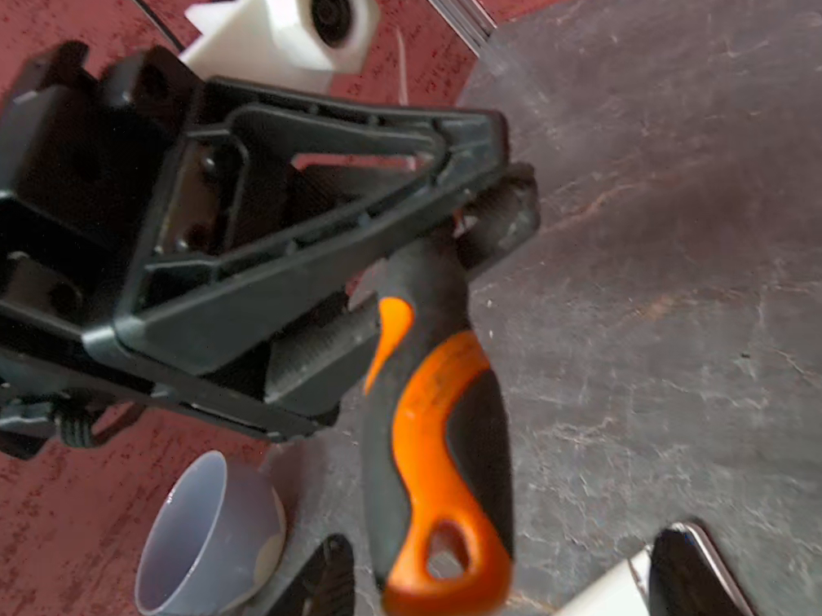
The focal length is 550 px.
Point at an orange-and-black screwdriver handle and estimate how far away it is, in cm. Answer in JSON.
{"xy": [434, 433], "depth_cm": 8.7}
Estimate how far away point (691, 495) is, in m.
0.28
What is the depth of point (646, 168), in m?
0.41
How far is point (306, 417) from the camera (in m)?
0.14
